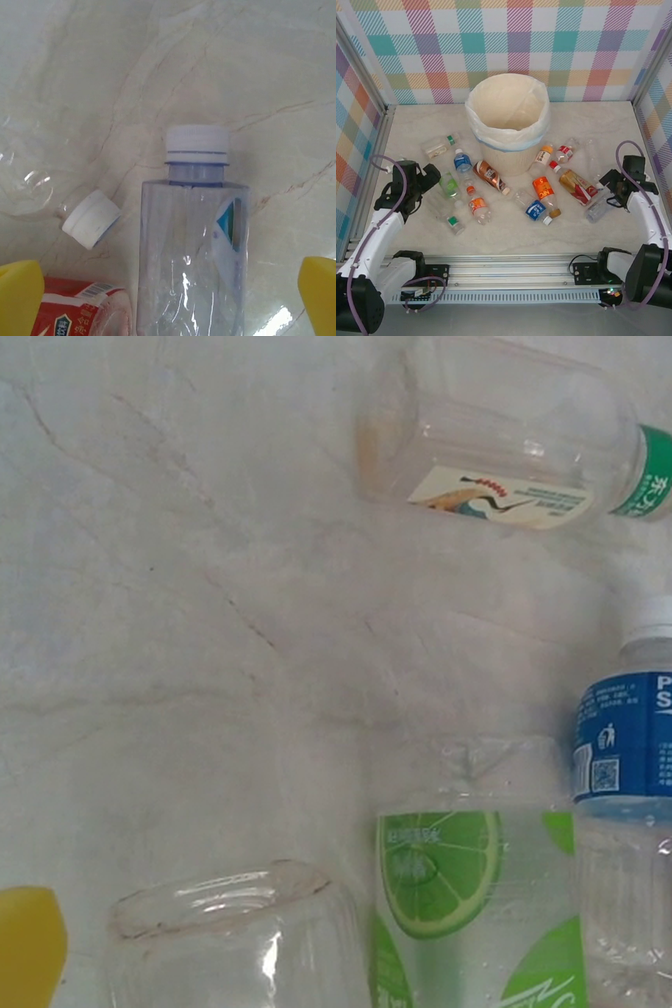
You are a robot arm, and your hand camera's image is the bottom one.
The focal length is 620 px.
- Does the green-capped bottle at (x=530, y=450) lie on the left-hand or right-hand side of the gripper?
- Right.
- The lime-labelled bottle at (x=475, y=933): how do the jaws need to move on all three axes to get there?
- Right 0.030 meters, then down 0.065 meters, then forward 0.055 meters.
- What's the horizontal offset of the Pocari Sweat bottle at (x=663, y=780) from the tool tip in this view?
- Right 0.102 meters.
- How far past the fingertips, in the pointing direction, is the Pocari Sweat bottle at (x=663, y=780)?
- 0.106 meters.
